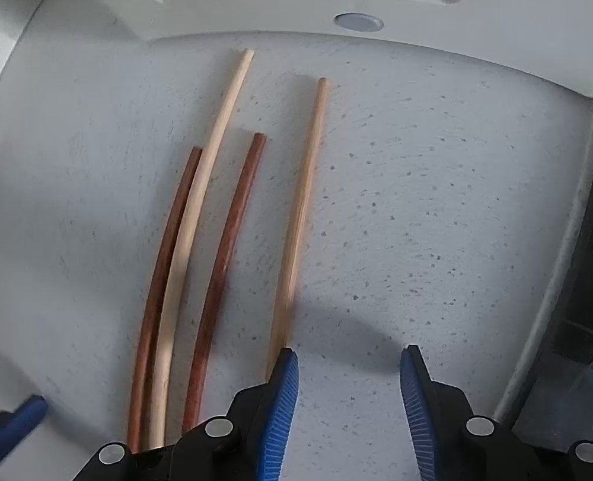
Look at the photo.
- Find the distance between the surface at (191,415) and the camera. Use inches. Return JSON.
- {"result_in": 5.0}
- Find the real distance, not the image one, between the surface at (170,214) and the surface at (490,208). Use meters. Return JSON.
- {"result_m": 0.116}
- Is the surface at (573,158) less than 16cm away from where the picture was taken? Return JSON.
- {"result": true}
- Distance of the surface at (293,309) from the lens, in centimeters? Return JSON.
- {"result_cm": 12.4}
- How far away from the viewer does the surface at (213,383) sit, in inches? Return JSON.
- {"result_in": 5.0}
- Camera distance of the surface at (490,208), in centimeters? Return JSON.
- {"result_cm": 11.4}
